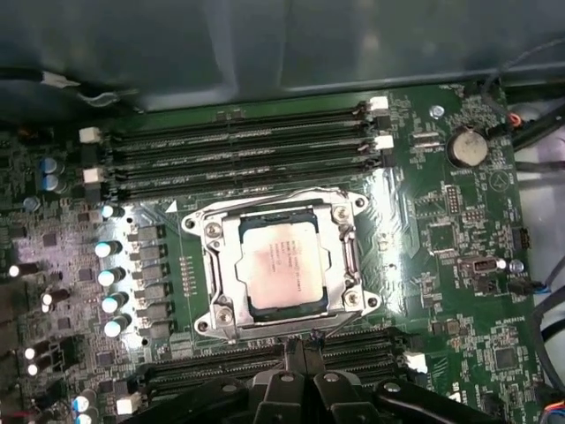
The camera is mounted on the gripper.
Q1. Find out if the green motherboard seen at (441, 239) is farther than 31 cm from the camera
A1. No.

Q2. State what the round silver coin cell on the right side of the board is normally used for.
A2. It keeps the clock and settings powered when the computer is off.

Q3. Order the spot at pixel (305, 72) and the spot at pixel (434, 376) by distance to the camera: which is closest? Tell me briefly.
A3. Looks like the spot at pixel (305, 72).

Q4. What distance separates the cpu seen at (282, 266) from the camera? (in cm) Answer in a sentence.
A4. The cpu seen at (282, 266) sits about 18.7 cm away.

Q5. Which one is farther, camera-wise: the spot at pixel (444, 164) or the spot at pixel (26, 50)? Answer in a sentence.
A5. The spot at pixel (444, 164), it's more distant.

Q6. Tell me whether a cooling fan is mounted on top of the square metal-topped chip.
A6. No, its top is uncovered.

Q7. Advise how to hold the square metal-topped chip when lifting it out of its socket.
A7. By its edges, after releasing the clamp.

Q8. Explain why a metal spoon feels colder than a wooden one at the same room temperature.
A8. Metal conducts heat away from your hand faster than wood does.

